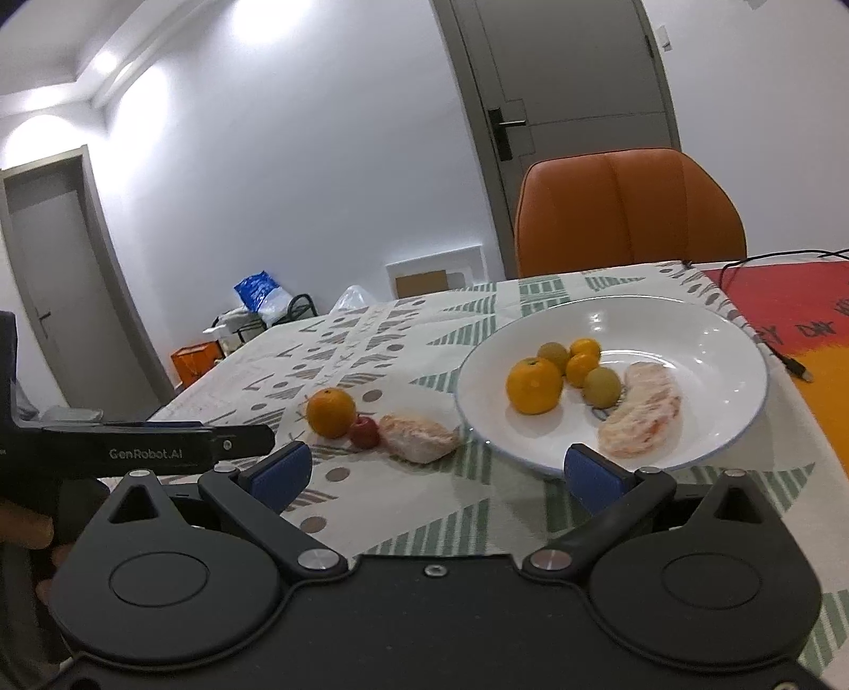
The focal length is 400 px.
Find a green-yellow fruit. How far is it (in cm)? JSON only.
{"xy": [603, 386], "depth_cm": 23.5}
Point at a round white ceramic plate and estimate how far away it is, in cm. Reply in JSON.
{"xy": [717, 367], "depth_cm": 21.8}
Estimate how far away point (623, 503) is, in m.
0.072
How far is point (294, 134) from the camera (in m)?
1.636
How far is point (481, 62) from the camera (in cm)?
132.9
